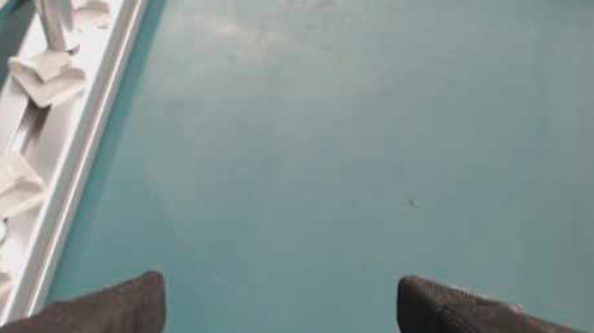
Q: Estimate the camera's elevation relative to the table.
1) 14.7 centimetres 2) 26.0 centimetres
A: 2
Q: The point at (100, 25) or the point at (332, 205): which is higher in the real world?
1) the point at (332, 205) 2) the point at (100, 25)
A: 2
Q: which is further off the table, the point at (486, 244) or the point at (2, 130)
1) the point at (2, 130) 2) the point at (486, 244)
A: 1
